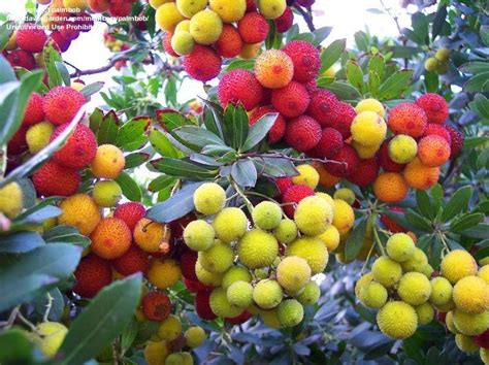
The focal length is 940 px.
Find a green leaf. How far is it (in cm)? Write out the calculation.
Location: (174, 205)
Endpoints: (152, 220), (202, 183)
Size in pixels = sqrt((202 - 152)^2 + (220 - 183)^2) = 62 px
Real size: about 3.2 cm
Depth = focal length * real size / size in pixels = 940 * 3.2 / 62 = 48.5 cm
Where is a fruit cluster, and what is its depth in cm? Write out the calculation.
Location: (258, 257)
Endpoints: (184, 275), (338, 234)
Size in pixels = sqrt((338 - 184)^2 + (275 - 234)^2) = 159 px
Real size: about 7.7 cm
Depth = focal length * real size / size in pixels = 940 * 7.7 / 159 = 45.5 cm
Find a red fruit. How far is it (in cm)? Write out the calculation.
Location: (56, 180)
Endpoints: (32, 179), (79, 181)
Size in pixels = sqrt((79 - 32)^2 + (181 - 179)^2) = 47 px
Real size: about 2.3 cm
Depth = focal length * real size / size in pixels = 940 * 2.3 / 47 = 46.0 cm
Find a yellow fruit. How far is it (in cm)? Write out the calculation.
Location: (397, 320)
Endpoints: (378, 313), (417, 326)
Size in pixels = sqrt((417 - 378)^2 + (326 - 313)^2) = 41 px
Real size: about 2.2 cm
Depth = focal length * real size / size in pixels = 940 * 2.2 / 41 = 50.4 cm
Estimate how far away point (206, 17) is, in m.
0.52
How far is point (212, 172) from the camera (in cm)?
50.0
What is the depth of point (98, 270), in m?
0.48
